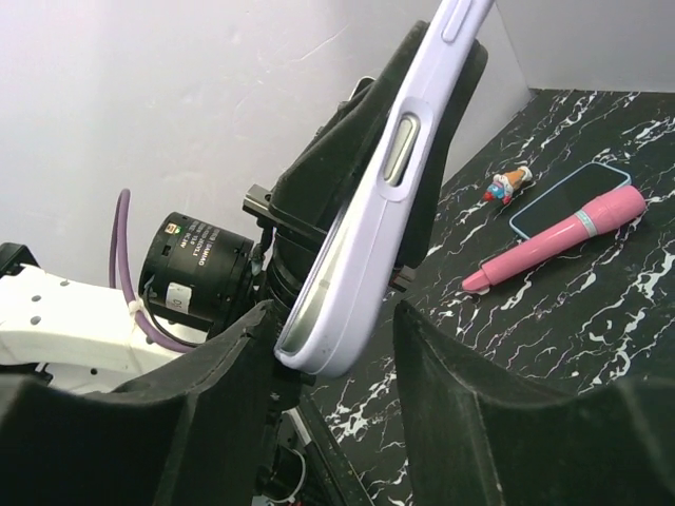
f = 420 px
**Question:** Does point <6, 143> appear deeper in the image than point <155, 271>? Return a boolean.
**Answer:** true

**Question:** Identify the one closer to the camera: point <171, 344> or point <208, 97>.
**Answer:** point <171, 344>

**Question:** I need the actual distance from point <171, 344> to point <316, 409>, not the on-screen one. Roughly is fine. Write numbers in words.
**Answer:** thirty-seven centimetres

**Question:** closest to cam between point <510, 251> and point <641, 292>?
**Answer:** point <641, 292>

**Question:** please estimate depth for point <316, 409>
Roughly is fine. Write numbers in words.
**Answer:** sixty centimetres

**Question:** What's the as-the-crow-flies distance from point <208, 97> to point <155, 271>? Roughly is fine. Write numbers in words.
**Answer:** forty-seven centimetres

